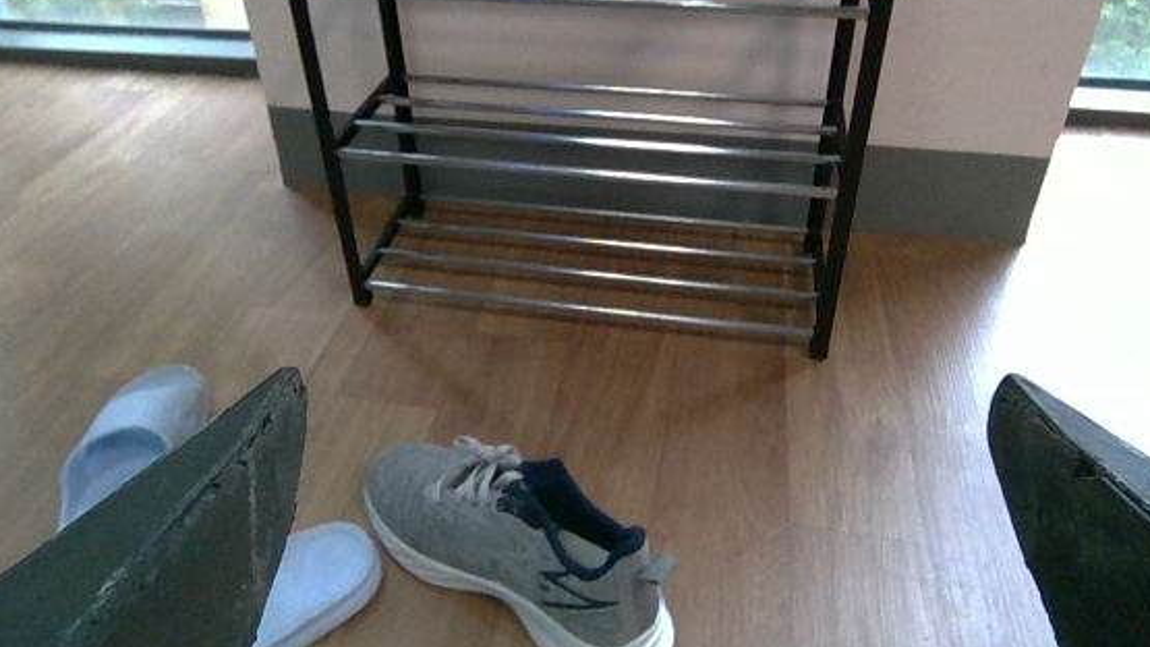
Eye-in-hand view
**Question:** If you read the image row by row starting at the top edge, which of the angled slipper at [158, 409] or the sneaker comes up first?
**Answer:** The angled slipper

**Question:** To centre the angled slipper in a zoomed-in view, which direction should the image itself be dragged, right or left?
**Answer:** Right

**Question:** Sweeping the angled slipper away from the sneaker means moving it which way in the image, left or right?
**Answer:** Left

